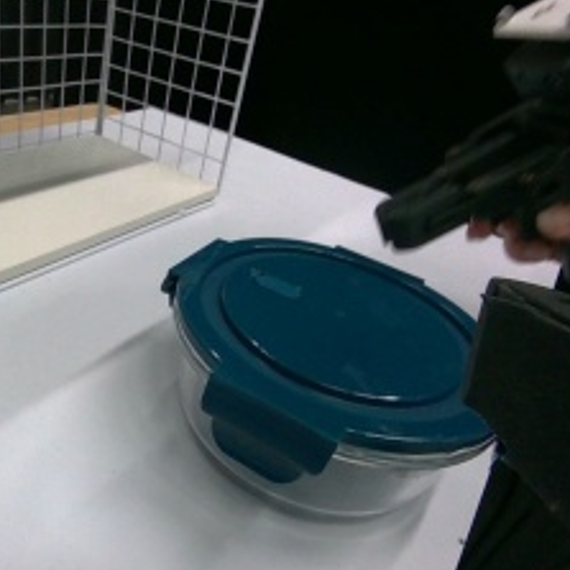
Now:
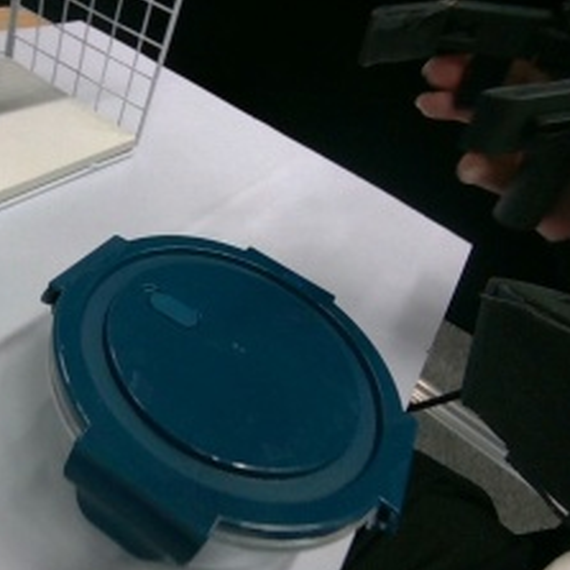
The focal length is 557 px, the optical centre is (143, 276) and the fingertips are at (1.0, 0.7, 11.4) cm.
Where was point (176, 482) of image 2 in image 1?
[303, 403]
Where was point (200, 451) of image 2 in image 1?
[321, 383]
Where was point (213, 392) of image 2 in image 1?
[324, 343]
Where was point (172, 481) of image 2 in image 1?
[300, 402]
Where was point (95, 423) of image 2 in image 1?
[225, 359]
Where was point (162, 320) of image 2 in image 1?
[269, 294]
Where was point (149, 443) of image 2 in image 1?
[273, 376]
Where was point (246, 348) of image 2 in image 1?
[347, 313]
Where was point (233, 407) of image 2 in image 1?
[345, 354]
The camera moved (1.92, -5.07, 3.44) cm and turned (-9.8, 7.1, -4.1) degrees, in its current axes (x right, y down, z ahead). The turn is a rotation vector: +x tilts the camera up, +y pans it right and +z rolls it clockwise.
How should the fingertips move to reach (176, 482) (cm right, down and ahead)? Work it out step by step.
In image 1: (303, 403)
Lens distortion: small
With the camera's turn undone = (303, 403) rotated by (9.8, -7.1, 4.1) degrees = (222, 312)
Disparity in y = 312 - 482 = -170 px
Pixels from centre = 312 - 276 = 36 px
Depth = (focal length · move down - pixels from centre · move ahead) / disparity = (557 · (-5.07) - 36 · 3.44) / (-170) = (-2823.99 - 123.84) / (-170) = -2947.83 / (-170) = 17.3 cm
Right of the camera = (x - centre x) · depth / focal length = (176 - 143) · 17.3 / 557 = 1.0 cm
Down from the camera = (y - centre y) · depth / focal length = (482 - 276) · 17.3 / 557 = 6.4 cm
Offset = (right, down, depth) - fingertips = (1.0, 6.4, 17.3) - (1.0, 0.7, 11.4) = (0.0, 5.7, 5.9) cm
Is that point where the fingertips would close? no
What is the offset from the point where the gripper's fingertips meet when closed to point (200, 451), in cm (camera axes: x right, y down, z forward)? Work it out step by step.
In image 1: (321, 383)
Lens distortion: small
With the camera's turn undone = (321, 383) rotated by (9.8, -7.1, 4.1) degrees = (240, 294)
Disparity in y = 294 - 451 = -157 px
Pixels from centre = 294 - 276 = 18 px
Depth = (focal length · move down - pixels from centre · move ahead) / disparity = (557 · (-5.07) - 18 · 3.44) / (-157) = (-2823.99 - 61.92) / (-157) = -2885.91 / (-157) = 18.4 cm
Right of the camera = (x - centre x) · depth / focal length = (200 - 143) · 18.4 / 557 = 1.9 cm
Down from the camera = (y - centre y) · depth / focal length = (451 - 276) · 18.4 / 557 = 5.8 cm
Offset = (right, down, depth) - fingertips = (1.9, 5.8, 18.4) - (1.0, 0.7, 11.4) = (0.9, 5.1, 7.0) cm
Is that point where the fingertips would close? no
